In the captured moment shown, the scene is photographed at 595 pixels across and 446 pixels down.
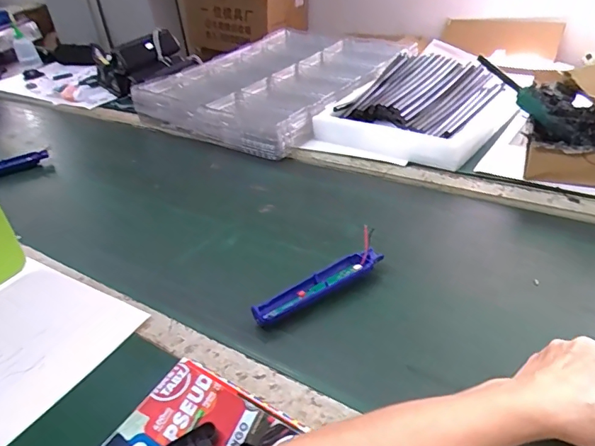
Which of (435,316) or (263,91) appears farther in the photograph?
(263,91)

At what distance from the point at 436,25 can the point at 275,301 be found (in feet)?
8.353

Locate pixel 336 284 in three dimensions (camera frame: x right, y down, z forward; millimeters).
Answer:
(45, 72, 557)

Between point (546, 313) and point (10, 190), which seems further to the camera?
point (10, 190)

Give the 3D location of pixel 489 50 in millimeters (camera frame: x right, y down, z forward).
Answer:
(902, -809, 2220)

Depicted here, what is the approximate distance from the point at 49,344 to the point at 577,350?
1.759ft

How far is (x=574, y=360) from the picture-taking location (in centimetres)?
35.8

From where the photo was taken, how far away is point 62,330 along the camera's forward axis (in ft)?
1.843

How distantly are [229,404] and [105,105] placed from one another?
3.462ft

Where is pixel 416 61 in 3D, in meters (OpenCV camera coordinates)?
(0.260, -0.355, 1.036)

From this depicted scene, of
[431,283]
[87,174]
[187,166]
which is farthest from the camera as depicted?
[87,174]

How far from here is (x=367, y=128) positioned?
871 mm

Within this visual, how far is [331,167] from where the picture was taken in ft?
2.769

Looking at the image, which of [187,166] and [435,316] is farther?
[187,166]

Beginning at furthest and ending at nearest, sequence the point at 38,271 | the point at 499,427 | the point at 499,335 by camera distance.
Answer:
the point at 38,271 → the point at 499,335 → the point at 499,427

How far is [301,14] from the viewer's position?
8.884ft

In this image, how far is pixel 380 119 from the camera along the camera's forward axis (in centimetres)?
87.6

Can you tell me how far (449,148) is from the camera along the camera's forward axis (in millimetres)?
766

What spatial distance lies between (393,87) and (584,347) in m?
0.704

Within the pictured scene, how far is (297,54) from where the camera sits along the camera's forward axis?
1.395 metres

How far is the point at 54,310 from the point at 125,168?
13.53 inches

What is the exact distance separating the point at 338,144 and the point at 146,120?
48.0 cm

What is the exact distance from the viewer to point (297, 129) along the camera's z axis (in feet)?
2.906
